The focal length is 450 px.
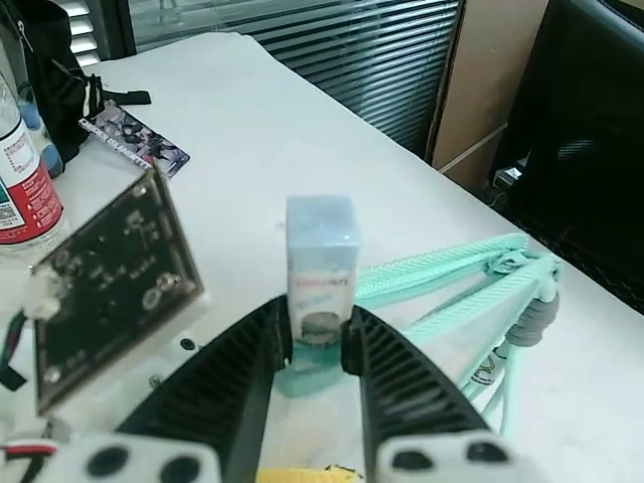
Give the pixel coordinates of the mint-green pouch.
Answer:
(443, 277)

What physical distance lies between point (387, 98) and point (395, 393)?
1056 mm

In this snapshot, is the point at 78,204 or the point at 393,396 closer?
the point at 393,396

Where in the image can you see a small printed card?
[132,141]

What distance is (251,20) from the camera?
73.0 cm

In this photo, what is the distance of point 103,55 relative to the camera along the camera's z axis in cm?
60.7

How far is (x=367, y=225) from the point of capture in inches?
17.18

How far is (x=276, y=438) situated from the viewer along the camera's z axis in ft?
0.99

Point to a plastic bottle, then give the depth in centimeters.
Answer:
[20, 171], 32.1 centimeters

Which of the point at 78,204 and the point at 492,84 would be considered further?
the point at 492,84

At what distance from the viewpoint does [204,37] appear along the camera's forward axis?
614 millimetres

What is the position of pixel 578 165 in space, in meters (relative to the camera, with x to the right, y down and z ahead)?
(0.308, -0.095, 0.570)

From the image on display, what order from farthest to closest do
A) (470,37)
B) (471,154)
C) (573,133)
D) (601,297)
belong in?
(471,154)
(470,37)
(573,133)
(601,297)

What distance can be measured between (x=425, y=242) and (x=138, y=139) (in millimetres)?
303

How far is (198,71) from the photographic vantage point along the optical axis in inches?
22.05

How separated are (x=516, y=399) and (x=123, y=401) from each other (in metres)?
0.28

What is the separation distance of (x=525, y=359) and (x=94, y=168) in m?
0.42

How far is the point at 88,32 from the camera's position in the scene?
0.58m

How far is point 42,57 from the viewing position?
1.291 ft

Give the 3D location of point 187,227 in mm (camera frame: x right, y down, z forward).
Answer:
(-128, -12, 405)

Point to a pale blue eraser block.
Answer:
(322, 247)
